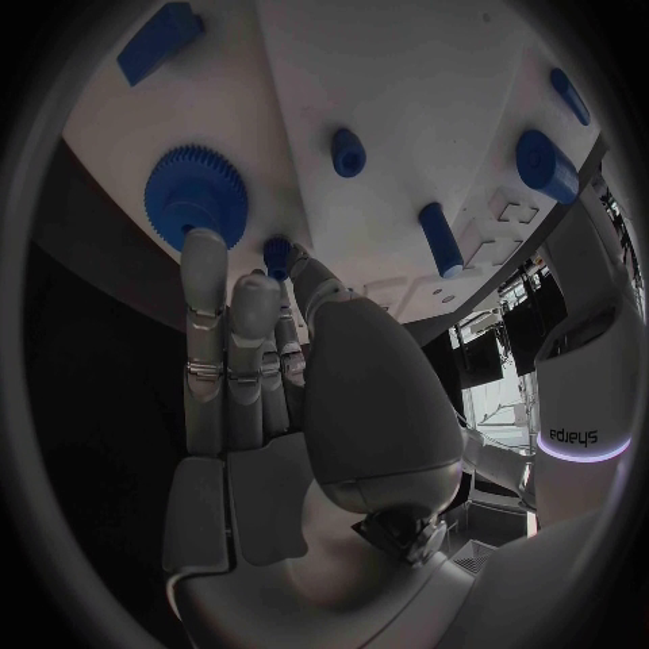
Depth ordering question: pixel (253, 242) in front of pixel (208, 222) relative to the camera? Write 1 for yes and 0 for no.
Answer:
0
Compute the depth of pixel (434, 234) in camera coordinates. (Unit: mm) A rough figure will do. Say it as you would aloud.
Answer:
Ninety-one millimetres.
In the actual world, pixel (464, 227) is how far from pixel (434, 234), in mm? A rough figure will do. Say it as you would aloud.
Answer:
Eighty-one millimetres.
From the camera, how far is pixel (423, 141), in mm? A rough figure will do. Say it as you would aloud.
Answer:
Sixty-one millimetres.
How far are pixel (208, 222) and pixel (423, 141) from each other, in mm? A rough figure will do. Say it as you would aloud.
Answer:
One hundred eleven millimetres.
